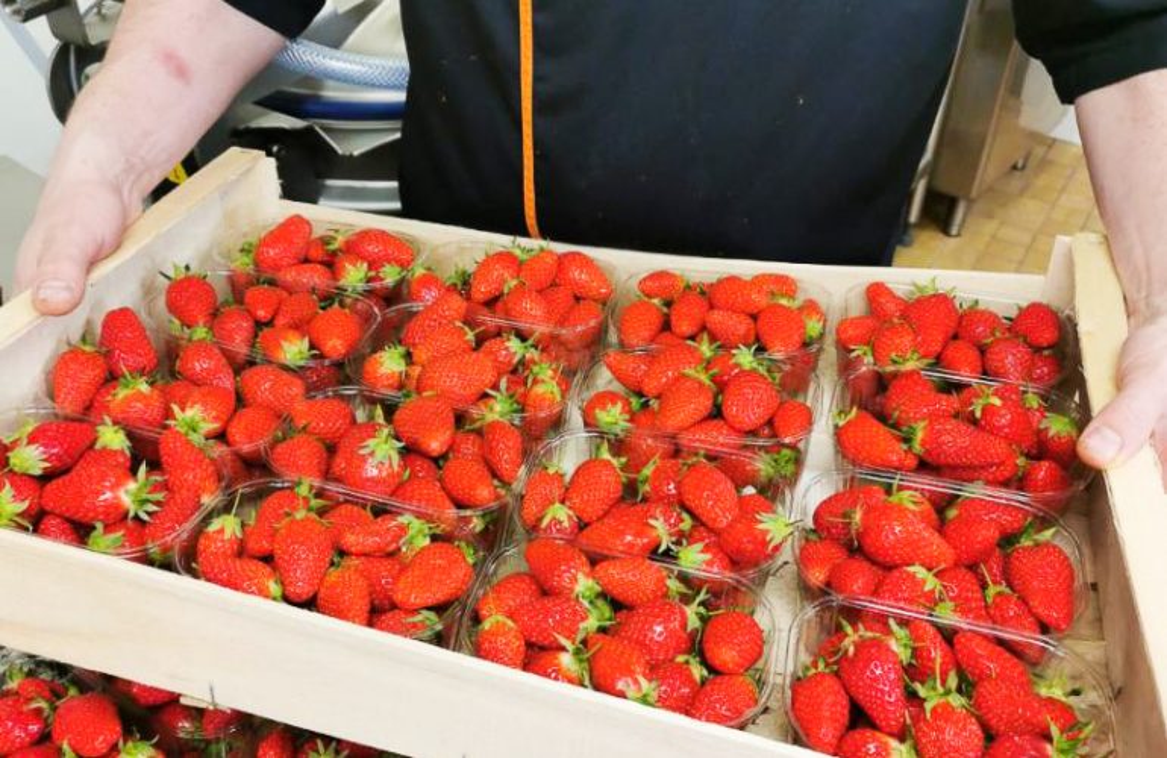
What's the range from the camera to the red strawberry at (901,538)? 73.1cm
Of the spot at (181,217) and the strawberry at (100,494), which sits deeper in the scene? the spot at (181,217)
Please tell me the depth of the punnet of strawberries at (626,629) as seen from the camera. 70.7cm
what is distance of the spot at (1141,482) to the camera 71.5cm
Of the spot at (437,399) and the spot at (429,11), which sits deeper in the scene? the spot at (429,11)
I'd like to know the distance between the red strawberry at (901,538) and the strawberry at (100,494). 38.5cm
